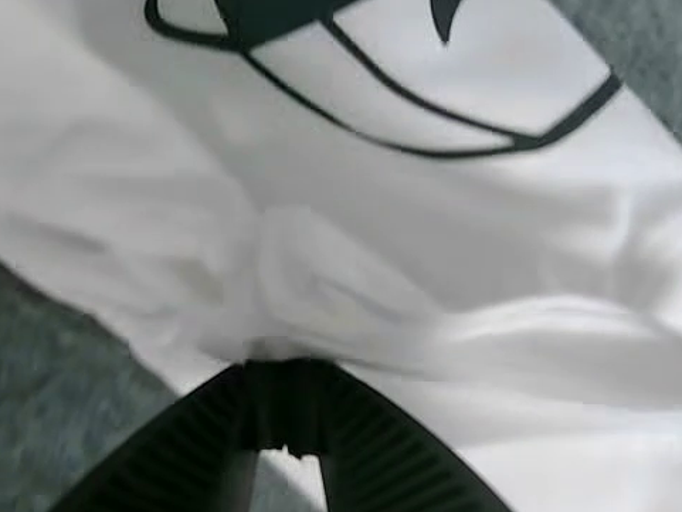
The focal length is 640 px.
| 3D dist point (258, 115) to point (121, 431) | 7.9 cm |
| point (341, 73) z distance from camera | 15.2 cm |
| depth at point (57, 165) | 14.3 cm |
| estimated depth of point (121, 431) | 14.9 cm |
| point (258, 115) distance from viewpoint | 15.0 cm |
